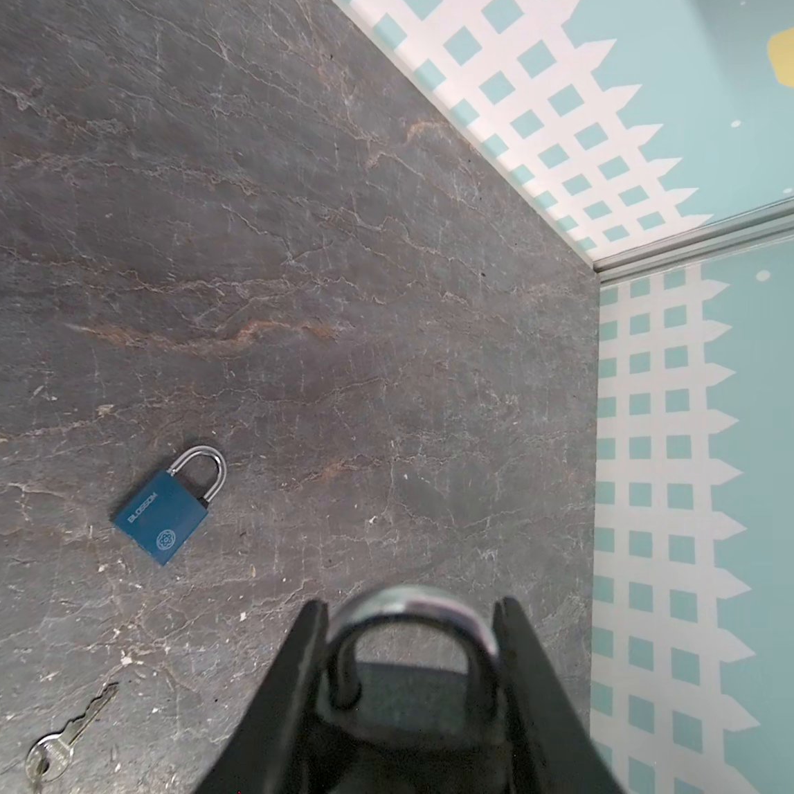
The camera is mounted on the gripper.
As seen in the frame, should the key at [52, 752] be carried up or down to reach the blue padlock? up
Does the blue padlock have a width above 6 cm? nope
